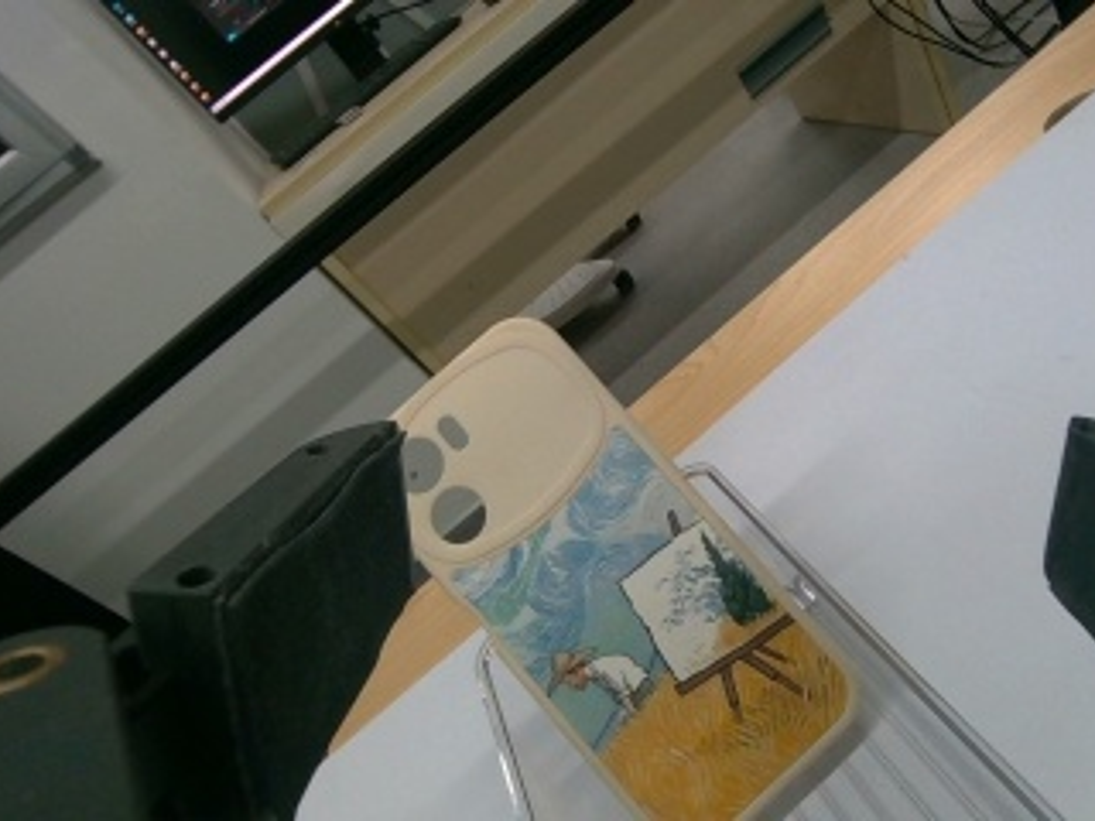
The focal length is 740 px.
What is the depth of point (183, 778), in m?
0.063
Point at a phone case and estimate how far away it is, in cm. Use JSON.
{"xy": [686, 675], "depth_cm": 22.8}
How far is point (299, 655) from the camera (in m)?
0.071
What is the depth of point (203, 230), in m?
1.138
